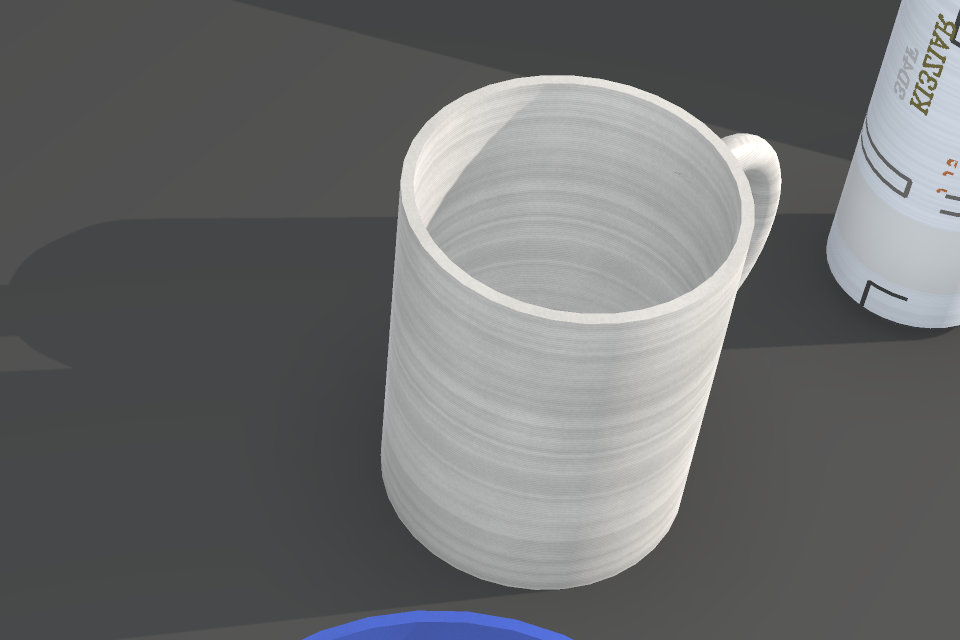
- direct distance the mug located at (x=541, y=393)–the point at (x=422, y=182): 63 millimeters.
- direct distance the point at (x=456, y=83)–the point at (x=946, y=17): 186 millimeters.
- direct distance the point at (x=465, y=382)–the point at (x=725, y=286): 64 millimeters.
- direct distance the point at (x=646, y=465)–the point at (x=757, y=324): 111 millimeters.
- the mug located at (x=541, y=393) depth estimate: 434 millimeters.
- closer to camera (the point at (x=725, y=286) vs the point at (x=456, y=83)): The point at (x=725, y=286).
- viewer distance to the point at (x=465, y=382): 442 millimeters.
